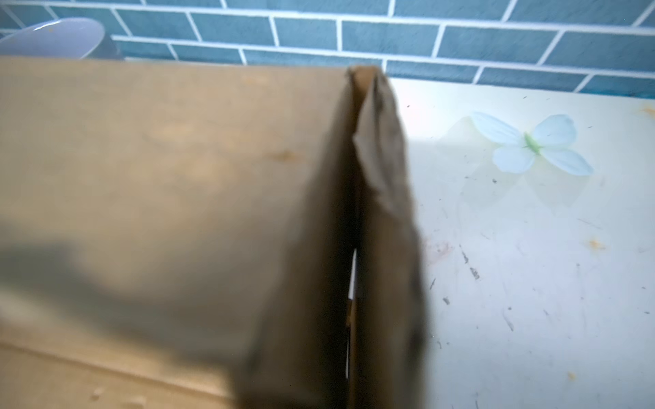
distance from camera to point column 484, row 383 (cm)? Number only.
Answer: 15.0
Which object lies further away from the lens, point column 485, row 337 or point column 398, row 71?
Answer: point column 398, row 71
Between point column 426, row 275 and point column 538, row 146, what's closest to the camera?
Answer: point column 426, row 275
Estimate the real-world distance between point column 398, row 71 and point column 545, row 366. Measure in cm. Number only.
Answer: 34.0
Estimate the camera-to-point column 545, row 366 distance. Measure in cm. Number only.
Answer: 15.3
